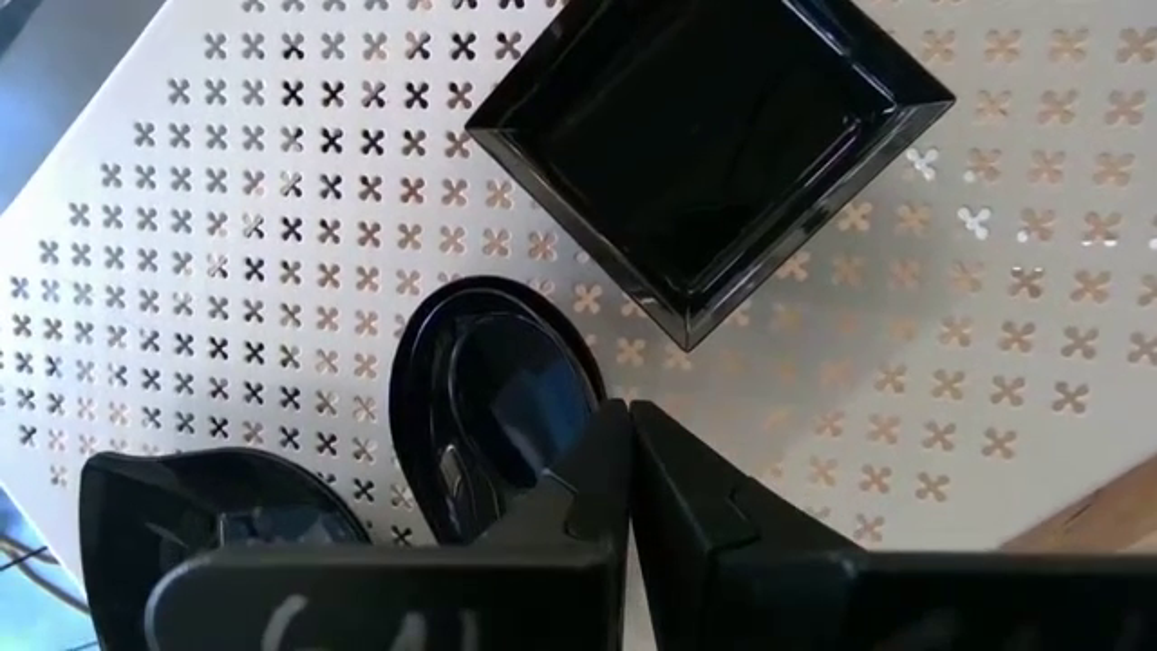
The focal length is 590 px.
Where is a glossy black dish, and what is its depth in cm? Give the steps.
Position in the image: (496, 380)
Endpoints: (401, 466), (562, 314)
Size in the image = √((562 - 401)² + (466 - 314)²) = 221 px
Real size ≈ 5.4 cm
Distance from the camera = focal length · real size / size in the image = 590 · 5.4 / 221 = 14.4 cm
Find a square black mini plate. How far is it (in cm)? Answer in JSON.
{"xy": [693, 120], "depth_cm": 11.6}
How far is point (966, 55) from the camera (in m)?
0.112
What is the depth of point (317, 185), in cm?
14.7
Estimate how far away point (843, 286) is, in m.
0.122
